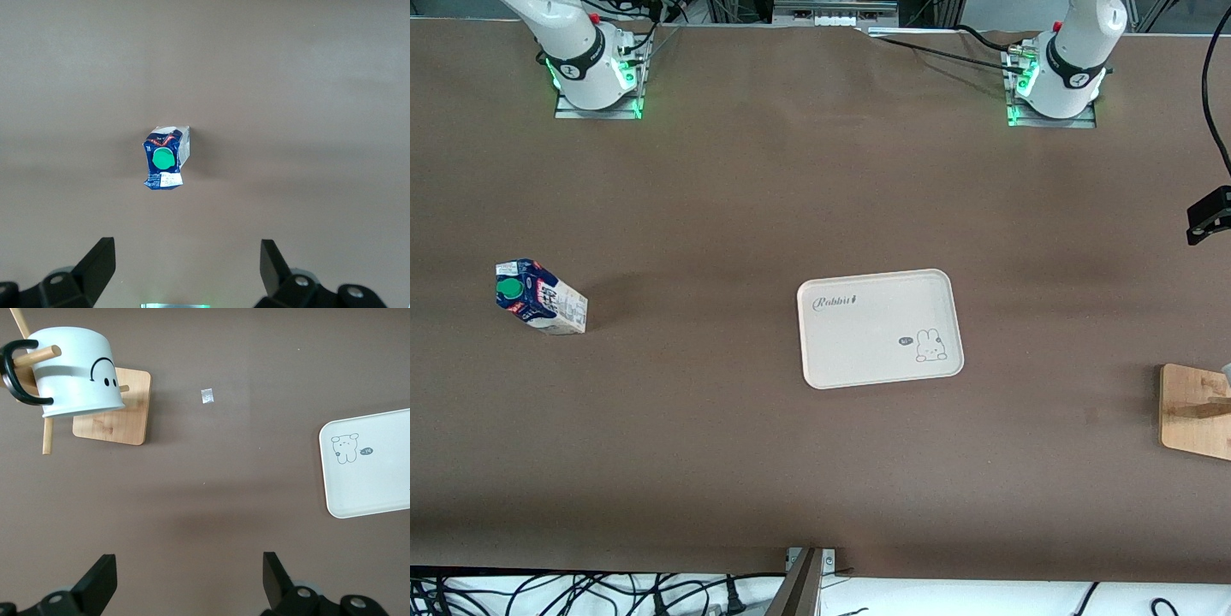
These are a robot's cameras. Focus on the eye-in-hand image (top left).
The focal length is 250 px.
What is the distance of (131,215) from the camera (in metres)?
0.616

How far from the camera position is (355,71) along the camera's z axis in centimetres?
53.5

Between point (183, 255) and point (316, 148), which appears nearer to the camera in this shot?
point (316, 148)

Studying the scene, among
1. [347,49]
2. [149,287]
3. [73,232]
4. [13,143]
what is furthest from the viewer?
[149,287]

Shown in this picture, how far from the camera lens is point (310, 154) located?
581mm

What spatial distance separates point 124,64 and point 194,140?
0.221 metres

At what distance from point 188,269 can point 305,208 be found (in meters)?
0.345

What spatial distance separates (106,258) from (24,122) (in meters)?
0.564

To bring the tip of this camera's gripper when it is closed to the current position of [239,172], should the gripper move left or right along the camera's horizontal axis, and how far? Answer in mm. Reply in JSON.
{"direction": "right", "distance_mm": 88}

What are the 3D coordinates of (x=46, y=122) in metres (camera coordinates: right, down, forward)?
(-0.361, -0.073, 0.556)

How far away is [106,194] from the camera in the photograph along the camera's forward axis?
1.973ft

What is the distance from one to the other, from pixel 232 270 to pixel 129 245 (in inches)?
11.02

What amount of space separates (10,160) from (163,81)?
0.406 m

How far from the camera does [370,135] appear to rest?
57.0 centimetres

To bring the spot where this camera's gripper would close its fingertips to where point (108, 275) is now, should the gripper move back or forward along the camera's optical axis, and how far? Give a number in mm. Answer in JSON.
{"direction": "back", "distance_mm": 21}

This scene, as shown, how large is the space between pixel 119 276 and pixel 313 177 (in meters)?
0.567

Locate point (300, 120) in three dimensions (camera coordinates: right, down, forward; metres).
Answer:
(0.212, -0.079, 0.561)

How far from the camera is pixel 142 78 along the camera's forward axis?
0.534 meters

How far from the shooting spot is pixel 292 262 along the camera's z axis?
65.6 centimetres

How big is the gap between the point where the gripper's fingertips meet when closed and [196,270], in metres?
0.554

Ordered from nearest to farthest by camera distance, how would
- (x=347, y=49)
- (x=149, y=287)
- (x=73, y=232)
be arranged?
(x=347, y=49), (x=73, y=232), (x=149, y=287)

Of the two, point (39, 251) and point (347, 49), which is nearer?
point (347, 49)

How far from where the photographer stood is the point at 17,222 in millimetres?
617

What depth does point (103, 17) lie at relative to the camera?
0.502 meters

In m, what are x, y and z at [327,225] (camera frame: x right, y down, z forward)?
(0.307, 0.180, 0.628)

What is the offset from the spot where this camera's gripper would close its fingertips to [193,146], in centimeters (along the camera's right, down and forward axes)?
(-2.0, -7.9, 41.0)
